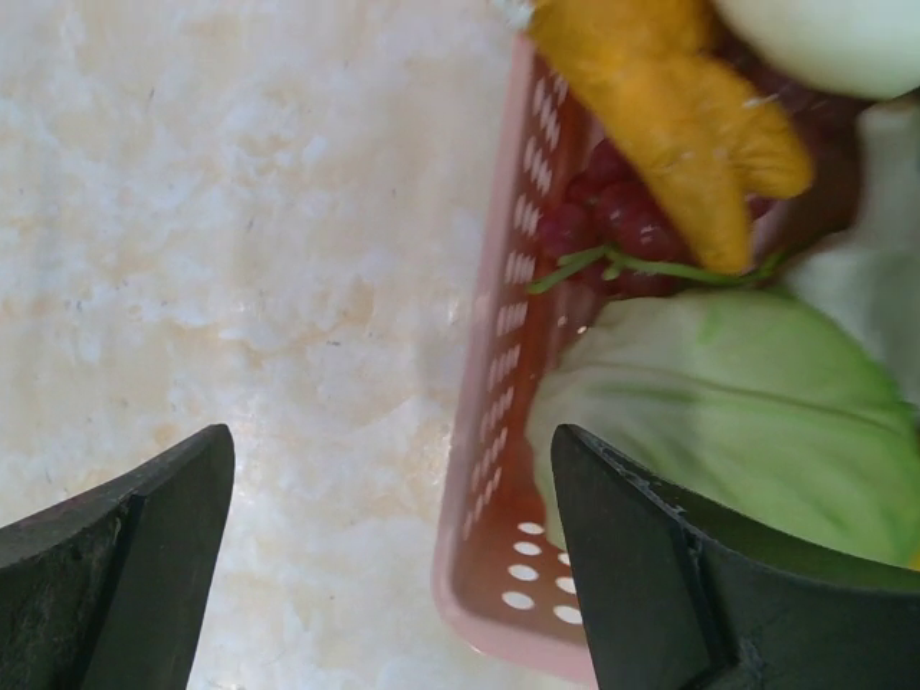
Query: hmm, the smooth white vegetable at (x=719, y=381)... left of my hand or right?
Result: right
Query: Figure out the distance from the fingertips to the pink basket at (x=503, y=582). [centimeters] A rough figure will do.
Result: 6 cm
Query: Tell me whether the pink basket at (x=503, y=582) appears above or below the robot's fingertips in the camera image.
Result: below
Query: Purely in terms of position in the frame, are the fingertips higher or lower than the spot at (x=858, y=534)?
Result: higher
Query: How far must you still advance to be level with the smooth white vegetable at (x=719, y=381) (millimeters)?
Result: 6 mm
